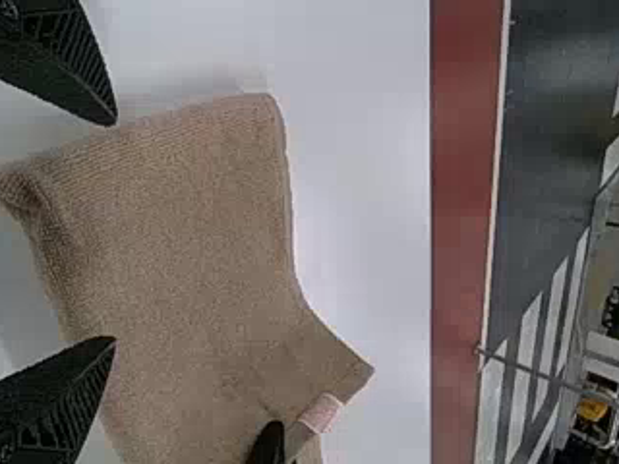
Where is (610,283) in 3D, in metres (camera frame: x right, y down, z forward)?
(5.032, 0.862, 7.316)

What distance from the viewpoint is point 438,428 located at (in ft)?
10.360

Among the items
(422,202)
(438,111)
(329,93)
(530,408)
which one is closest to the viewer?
(329,93)

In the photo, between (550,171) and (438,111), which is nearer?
(438,111)

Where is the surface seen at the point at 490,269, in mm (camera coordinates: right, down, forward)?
(1320, 277, 3160)

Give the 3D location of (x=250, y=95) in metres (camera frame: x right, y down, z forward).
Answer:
(-0.038, -0.087, 0.265)

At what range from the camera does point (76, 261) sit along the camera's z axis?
0.656 ft

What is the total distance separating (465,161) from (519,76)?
2.656 ft

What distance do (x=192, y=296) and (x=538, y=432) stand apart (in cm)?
671.7

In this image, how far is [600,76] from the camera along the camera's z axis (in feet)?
14.639

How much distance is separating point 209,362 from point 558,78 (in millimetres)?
4011

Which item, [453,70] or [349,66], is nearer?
[349,66]

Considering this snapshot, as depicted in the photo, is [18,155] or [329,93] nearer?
[18,155]

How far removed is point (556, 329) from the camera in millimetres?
5250

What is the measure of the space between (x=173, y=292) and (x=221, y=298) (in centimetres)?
4.0

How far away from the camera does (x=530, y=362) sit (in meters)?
4.603

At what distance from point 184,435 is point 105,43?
0.249 meters

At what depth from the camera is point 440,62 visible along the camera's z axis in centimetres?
212.6

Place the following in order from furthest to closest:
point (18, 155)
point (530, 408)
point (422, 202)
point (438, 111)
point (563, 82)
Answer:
point (530, 408), point (563, 82), point (438, 111), point (422, 202), point (18, 155)

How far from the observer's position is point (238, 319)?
0.300m

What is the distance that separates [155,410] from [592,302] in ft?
25.049

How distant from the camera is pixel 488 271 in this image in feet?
10.341

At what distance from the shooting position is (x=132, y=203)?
0.221 metres
